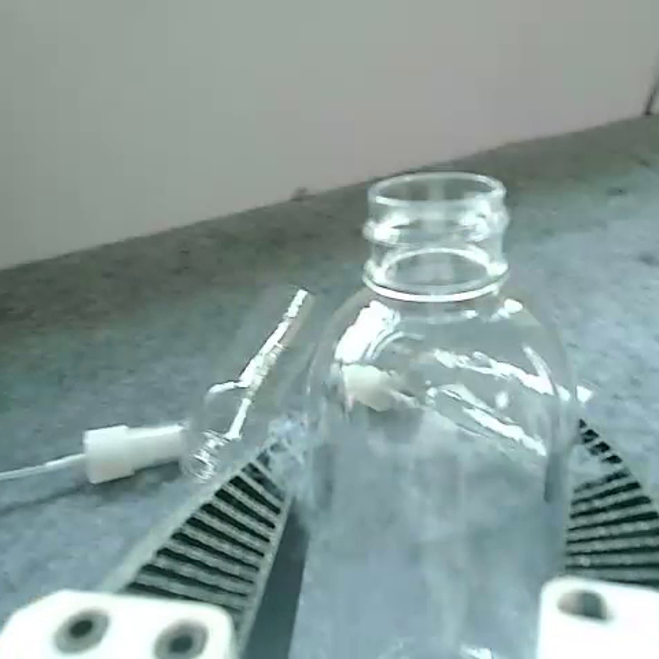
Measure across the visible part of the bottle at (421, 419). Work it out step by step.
True span ≈ 4.6 cm
Endpoints: (309, 408), (573, 434)
Span in the image = √((573 - 309)² + (434 - 408)²) = 265 px
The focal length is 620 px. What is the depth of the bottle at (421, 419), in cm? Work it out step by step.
Distance from the camera = focal length · true span / span in the image = 620 · 4.6 / 265 = 10.8 cm
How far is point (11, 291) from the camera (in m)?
0.391
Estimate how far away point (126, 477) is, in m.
0.269
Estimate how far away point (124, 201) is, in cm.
43.1
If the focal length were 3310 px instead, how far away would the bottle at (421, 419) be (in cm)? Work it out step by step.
Distance from the camera = focal length · true span / span in the image = 3310 · 4.6 / 265 = 57.5 cm
